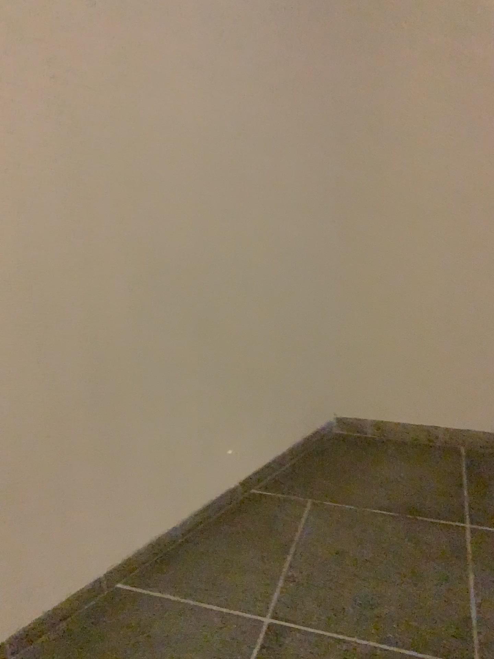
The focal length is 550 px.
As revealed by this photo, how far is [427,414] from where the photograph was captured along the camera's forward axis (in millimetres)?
2453

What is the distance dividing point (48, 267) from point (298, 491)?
1.28m

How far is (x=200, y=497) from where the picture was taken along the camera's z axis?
196cm

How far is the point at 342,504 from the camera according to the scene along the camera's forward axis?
79.1 inches

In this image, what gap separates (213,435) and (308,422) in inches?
25.1

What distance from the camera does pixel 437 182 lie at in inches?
84.6

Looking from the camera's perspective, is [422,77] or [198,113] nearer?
[198,113]

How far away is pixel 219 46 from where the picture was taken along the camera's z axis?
1.67 meters

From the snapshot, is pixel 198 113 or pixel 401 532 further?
pixel 401 532

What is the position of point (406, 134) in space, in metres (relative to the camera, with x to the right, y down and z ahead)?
(0.62, -0.73, 2.13)

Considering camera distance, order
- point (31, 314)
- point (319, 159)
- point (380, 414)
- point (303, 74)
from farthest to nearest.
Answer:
point (380, 414)
point (319, 159)
point (303, 74)
point (31, 314)

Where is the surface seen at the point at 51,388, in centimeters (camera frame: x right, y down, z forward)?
(-51, 17, 143)

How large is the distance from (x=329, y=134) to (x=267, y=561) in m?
1.59

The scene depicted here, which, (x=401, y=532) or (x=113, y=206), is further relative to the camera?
(x=401, y=532)

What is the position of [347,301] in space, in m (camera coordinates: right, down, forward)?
(0.44, -0.09, 2.39)

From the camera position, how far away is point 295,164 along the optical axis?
208 centimetres

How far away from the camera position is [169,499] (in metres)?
1.84

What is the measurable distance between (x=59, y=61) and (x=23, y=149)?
23 centimetres

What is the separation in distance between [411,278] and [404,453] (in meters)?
0.74

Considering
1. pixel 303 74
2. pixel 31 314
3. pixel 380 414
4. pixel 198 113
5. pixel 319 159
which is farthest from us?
pixel 380 414

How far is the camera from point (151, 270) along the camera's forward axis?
162cm

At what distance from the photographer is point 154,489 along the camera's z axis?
1.78 meters

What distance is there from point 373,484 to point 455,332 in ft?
2.37
